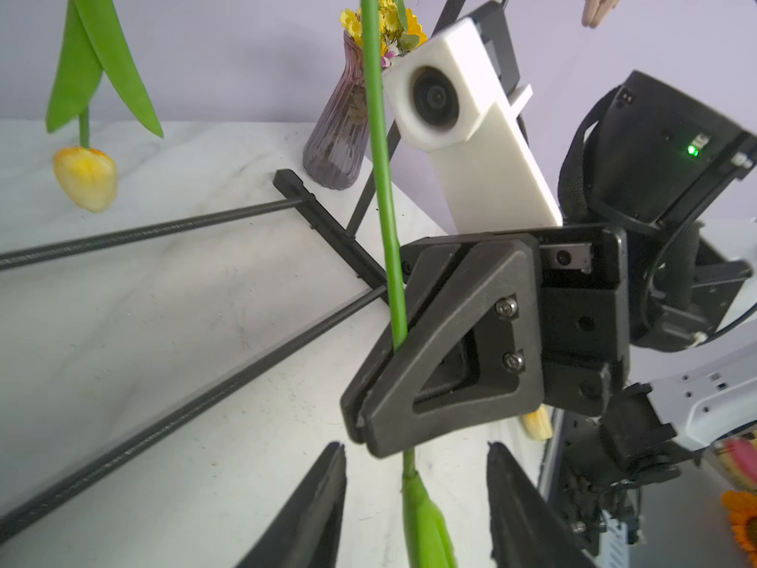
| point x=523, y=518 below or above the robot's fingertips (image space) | Below. |
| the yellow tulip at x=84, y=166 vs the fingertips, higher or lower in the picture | Higher. |
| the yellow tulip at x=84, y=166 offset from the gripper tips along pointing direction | 23.0 cm. |
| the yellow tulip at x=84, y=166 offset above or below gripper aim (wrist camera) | Up by 4.5 cm. |
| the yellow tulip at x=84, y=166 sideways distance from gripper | Left by 29.5 cm. |
